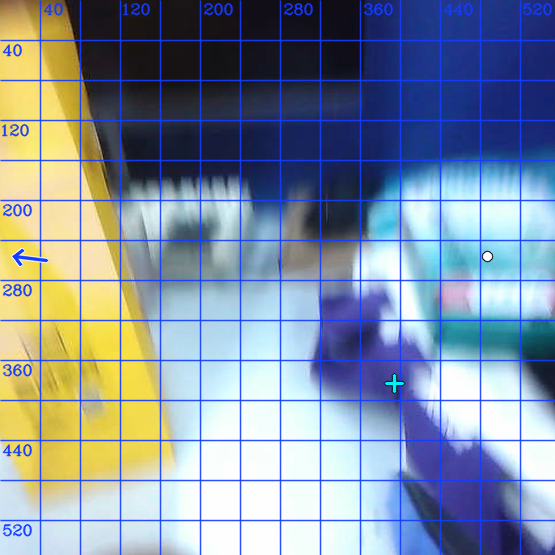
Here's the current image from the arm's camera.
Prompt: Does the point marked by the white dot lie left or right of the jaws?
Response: right

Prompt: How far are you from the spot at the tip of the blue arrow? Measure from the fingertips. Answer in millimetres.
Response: The gap is 191 millimeters.

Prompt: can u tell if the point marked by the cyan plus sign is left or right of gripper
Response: My answer: right.

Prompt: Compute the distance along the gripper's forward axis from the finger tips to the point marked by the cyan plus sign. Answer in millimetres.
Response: I'd say 182 millimeters.

